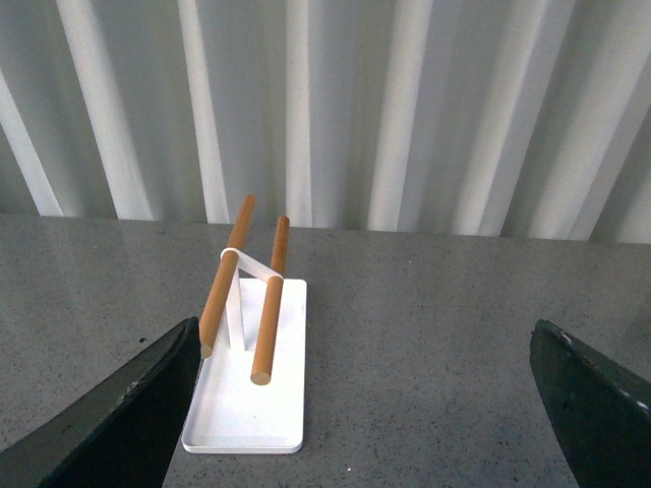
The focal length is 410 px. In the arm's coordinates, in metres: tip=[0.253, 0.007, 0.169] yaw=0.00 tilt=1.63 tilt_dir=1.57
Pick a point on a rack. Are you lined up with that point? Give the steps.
Rack: at (248, 395)
Where the gripper would land if lowered vertically: below the picture
Error right in the picture ≈ -0.077 m
Error up in the picture ≈ 0.213 m
Picture right, in the arm's axes = (cos(yaw), sin(yaw)) = (cos(0.00), sin(0.00)) = (1.000, 0.000)
Picture up, in the arm's axes = (-sin(yaw), cos(yaw)) = (0.000, 1.000)
Move = error right * picture right + error up * picture up = -0.077 * (1.000, 0.000) + 0.213 * (0.000, 1.000) = (-0.077, 0.213) m
Target = tip + move = (0.253, 0.007) + (-0.077, 0.213) = (0.176, 0.220) m
Distance to move = sqrt((-0.077)^2 + 0.213^2) = 0.226 m
Lined up (within 0.02 m)? 0.226 >= 0.02, so no
